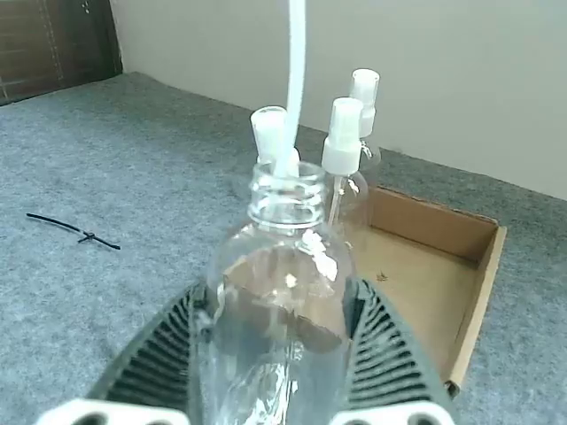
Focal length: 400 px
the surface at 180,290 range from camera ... 11.7 in.
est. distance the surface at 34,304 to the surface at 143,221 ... 4.3 in.
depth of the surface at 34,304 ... 11.1 in.
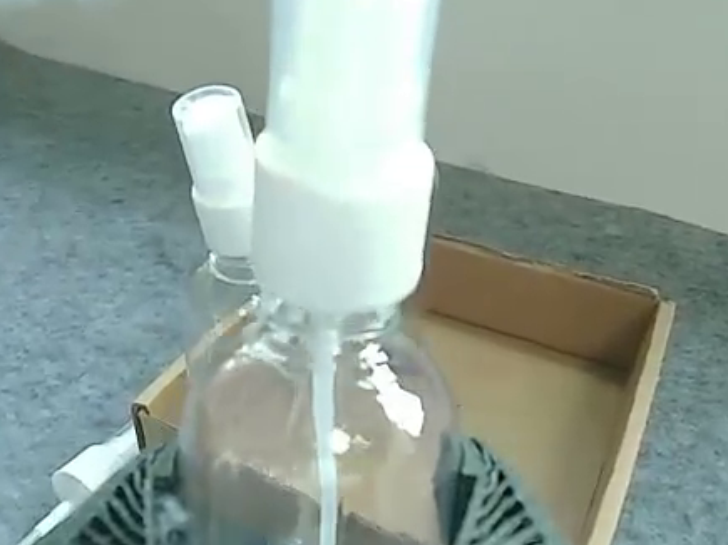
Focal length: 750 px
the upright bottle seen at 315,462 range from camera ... 3.9 in.
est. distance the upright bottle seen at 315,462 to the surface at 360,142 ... 1.7 in.
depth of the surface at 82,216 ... 17.0 in.
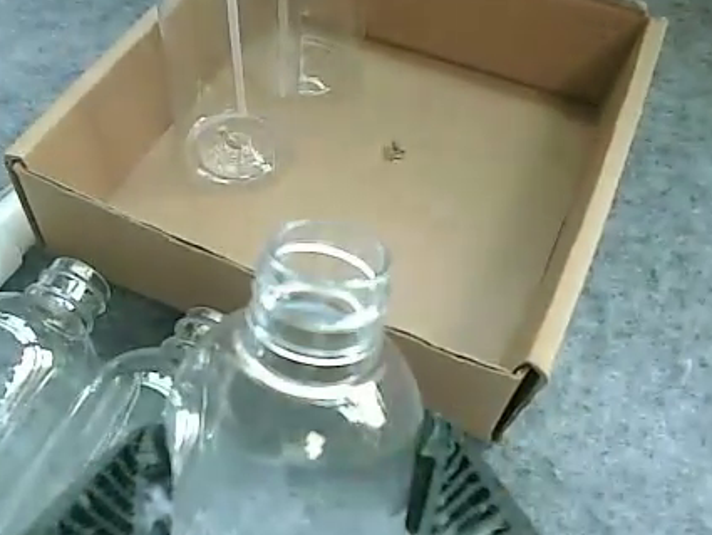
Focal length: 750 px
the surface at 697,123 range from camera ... 11.6 in.
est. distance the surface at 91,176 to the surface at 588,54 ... 7.0 in.
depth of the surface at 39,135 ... 8.2 in.
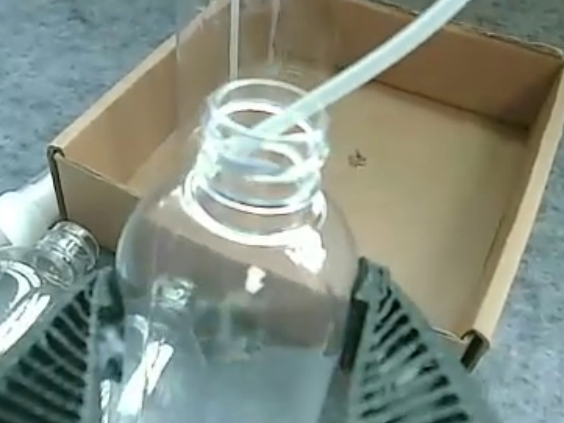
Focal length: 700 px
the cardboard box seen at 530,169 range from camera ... 10.0 in.
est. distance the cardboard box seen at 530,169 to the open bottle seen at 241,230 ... 6.8 in.
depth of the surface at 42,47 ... 13.6 in.
